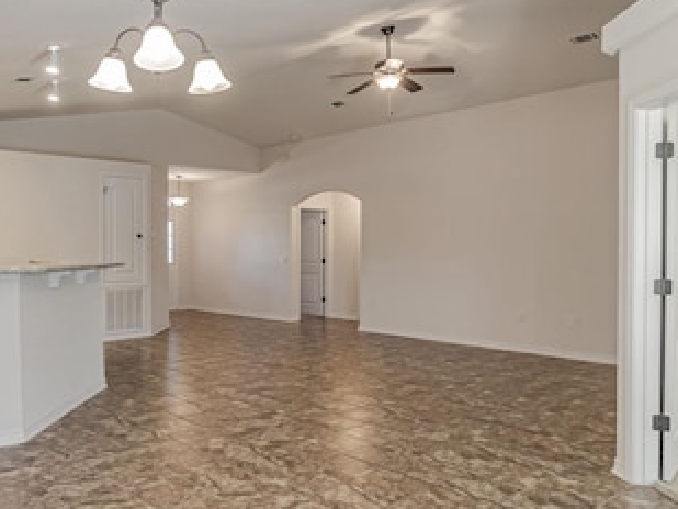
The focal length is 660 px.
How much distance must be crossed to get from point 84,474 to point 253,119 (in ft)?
23.7

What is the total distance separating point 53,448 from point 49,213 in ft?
16.3

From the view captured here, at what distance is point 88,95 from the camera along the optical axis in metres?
7.02

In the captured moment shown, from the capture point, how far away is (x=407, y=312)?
9.57 metres

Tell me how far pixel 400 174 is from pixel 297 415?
203 inches

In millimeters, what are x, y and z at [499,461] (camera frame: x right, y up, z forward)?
(923, -1239, 4132)

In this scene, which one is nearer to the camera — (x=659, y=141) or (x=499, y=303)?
(x=659, y=141)

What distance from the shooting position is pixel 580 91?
773 centimetres

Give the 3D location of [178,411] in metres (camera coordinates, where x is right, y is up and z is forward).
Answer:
(-1.29, -1.24, 5.08)

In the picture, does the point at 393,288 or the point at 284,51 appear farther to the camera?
the point at 393,288

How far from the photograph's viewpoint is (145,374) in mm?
6502

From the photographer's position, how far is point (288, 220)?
1111 centimetres

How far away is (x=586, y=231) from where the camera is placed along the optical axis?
7.74m

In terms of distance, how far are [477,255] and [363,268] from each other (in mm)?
1939

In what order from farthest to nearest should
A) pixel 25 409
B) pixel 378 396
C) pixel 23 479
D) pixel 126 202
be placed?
pixel 126 202 → pixel 378 396 → pixel 25 409 → pixel 23 479

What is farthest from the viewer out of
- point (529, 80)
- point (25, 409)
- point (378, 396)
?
point (529, 80)

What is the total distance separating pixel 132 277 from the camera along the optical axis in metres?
9.15

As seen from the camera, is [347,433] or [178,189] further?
[178,189]

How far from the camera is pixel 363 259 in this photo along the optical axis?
1009 cm

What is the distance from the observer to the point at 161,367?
6.90m

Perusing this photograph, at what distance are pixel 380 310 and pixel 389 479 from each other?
6166mm

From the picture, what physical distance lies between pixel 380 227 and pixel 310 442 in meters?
5.69

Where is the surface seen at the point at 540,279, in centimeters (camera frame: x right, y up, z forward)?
(229, -29, 814)
